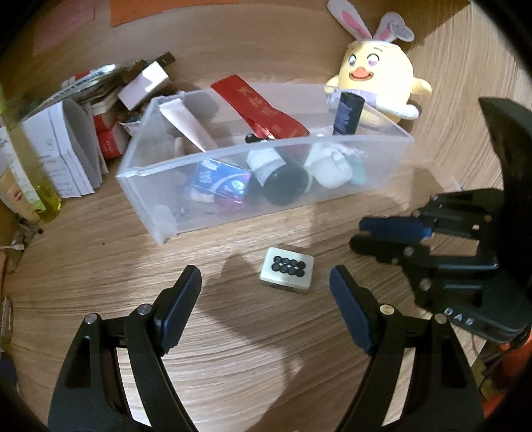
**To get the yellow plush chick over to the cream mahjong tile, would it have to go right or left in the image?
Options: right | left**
left

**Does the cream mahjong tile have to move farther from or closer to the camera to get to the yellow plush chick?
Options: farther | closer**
farther

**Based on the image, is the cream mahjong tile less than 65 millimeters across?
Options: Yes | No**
Yes

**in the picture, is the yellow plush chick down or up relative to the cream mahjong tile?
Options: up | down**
up

